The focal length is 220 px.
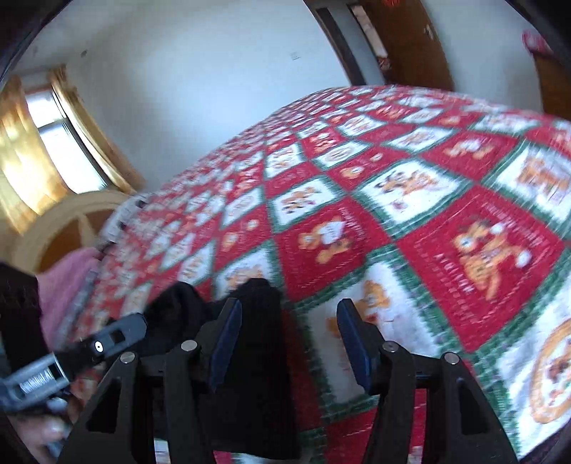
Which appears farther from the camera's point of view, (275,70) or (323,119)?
(275,70)

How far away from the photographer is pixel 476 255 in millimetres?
100

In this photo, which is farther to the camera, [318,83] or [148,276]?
[318,83]

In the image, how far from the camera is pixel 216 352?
0.241ft

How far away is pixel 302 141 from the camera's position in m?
0.497

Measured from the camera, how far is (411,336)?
0.337 ft

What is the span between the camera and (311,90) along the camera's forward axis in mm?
1952

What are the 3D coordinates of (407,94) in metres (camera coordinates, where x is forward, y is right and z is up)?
(0.468, 0.358, 0.452)

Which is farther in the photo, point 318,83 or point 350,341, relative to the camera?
point 318,83

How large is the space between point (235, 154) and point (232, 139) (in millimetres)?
619

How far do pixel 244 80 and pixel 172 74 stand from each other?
811 mm

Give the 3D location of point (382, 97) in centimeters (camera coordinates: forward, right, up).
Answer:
(52.7, 29.9, 46.5)

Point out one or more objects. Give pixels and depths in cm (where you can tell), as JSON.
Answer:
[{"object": "bed", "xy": [428, 214], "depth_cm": 14.4}, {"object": "pink cloth", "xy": [64, 286]}, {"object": "pants", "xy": [257, 339]}]

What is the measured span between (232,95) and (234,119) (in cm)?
27.5

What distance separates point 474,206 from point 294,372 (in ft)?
0.588

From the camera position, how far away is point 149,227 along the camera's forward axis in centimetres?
70.3

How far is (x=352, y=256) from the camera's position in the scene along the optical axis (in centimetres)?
16.9

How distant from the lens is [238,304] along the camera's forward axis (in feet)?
0.371
